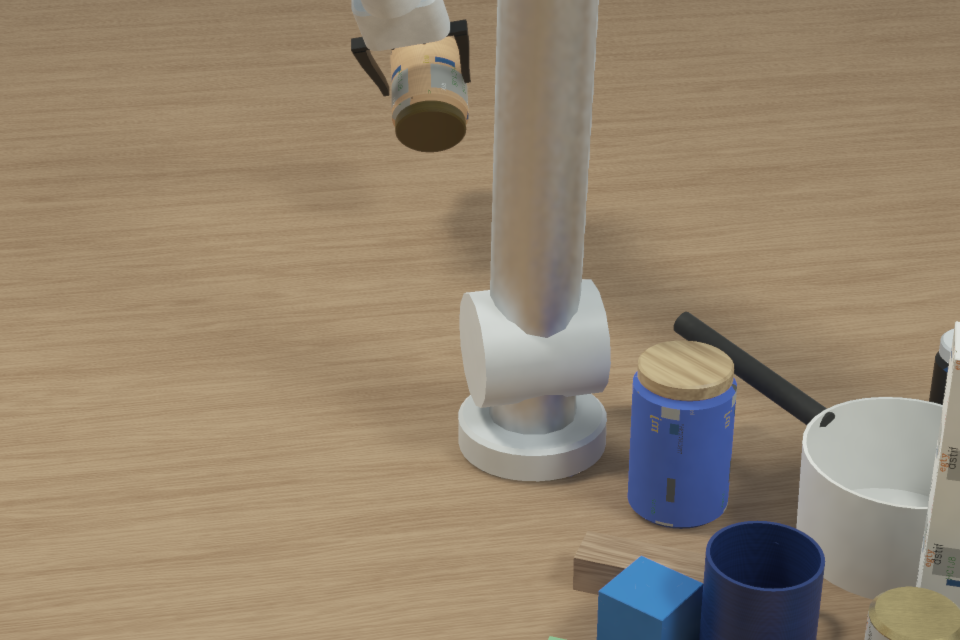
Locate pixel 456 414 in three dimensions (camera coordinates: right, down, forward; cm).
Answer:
(-2.3, 9.1, 161.3)

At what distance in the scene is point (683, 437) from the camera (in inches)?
54.93

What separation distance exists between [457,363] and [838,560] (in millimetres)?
485

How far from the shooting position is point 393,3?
1699 millimetres

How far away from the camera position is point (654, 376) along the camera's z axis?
139.1 centimetres

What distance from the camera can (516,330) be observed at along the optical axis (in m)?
1.46

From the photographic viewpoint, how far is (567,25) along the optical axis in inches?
51.39

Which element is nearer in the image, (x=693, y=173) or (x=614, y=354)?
(x=614, y=354)

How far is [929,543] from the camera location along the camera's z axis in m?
1.21

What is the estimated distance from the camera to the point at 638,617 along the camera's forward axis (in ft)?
4.13

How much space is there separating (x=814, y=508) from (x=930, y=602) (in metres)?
0.22

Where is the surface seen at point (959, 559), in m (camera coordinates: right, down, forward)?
(0.345, 0.173, 1.210)

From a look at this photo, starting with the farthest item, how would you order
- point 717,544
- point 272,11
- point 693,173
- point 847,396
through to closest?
point 272,11 > point 693,173 > point 847,396 > point 717,544

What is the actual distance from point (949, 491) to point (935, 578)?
76mm

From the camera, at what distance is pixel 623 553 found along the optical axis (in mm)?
1361

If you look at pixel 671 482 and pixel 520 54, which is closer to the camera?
pixel 520 54

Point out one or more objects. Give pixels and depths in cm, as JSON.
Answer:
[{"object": "jar", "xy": [681, 434], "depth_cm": 139.4}]

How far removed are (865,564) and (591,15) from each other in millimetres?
489
